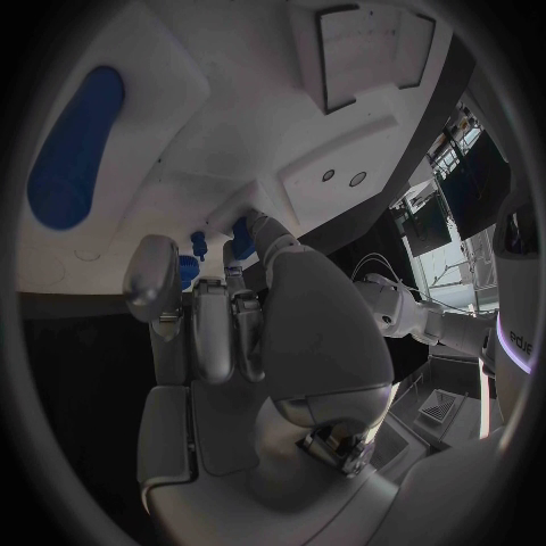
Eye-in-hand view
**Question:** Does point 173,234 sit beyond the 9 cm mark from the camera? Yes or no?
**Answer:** yes

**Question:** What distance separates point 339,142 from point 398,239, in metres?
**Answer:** Roughly 1.461 m.

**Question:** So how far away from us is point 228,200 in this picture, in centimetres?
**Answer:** Approximately 11.4 cm.

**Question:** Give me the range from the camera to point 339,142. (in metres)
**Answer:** Approximately 0.094 m.

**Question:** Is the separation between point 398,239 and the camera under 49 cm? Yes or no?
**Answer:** no

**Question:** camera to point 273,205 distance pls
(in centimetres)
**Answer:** Roughly 14.1 cm from the viewpoint.

